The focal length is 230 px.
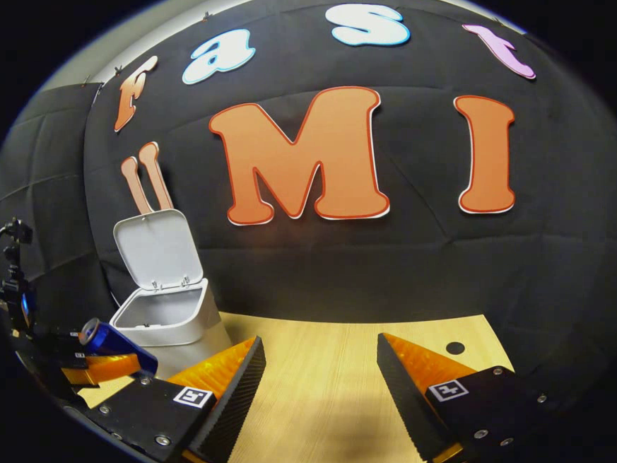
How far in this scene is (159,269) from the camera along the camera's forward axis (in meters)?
0.562

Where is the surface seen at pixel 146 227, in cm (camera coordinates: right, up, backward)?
(-43.6, 2.0, -50.8)

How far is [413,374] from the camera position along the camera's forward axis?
0.278 ft

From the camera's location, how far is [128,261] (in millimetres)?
521

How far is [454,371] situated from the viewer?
0.258ft

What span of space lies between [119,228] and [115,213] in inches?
16.42

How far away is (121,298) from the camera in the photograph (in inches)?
32.39

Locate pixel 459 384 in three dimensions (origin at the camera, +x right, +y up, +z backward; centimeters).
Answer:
(6.4, -7.2, -5.9)

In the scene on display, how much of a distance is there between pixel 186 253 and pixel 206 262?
186 mm

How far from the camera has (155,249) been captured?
537 millimetres

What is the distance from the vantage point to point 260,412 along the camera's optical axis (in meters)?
0.367

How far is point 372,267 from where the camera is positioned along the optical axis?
0.629m

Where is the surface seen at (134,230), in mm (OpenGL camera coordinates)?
(-479, 10, -500)

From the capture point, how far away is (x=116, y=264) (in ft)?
2.625
